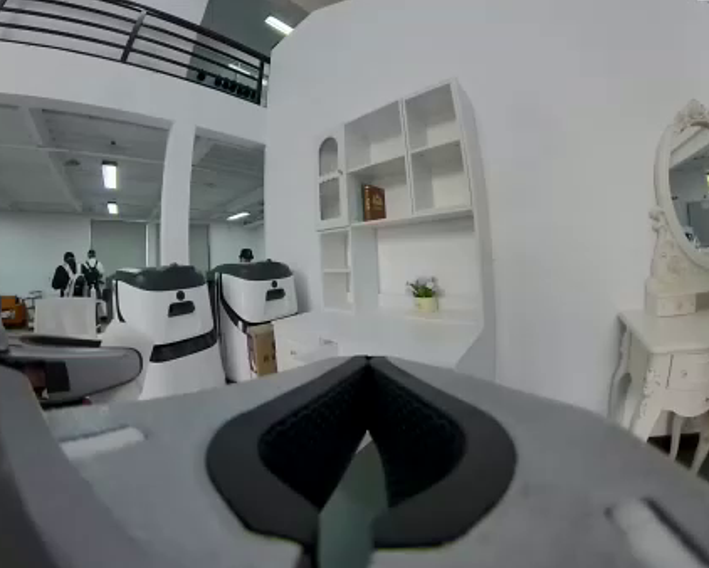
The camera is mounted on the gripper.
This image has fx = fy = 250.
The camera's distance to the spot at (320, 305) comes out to 2045 mm.
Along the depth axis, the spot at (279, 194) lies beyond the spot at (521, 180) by 1257 mm.
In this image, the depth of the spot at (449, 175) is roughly 1205 mm.
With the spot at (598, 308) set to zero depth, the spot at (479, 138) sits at 207 mm.
